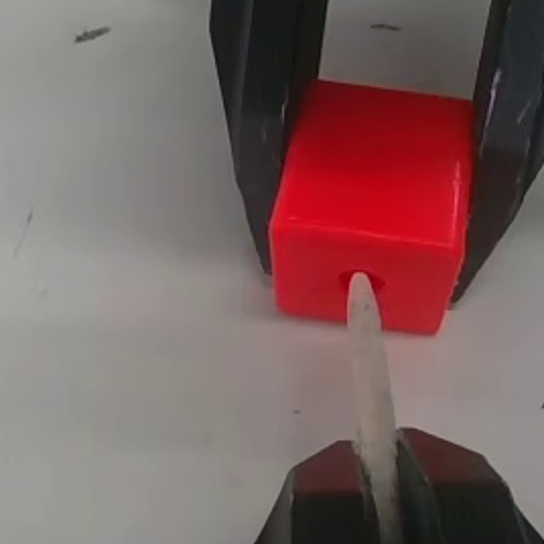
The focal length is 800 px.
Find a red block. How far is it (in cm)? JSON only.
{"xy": [372, 210], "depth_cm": 12.0}
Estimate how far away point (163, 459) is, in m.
0.133
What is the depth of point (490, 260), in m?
0.146
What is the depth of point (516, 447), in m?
0.132
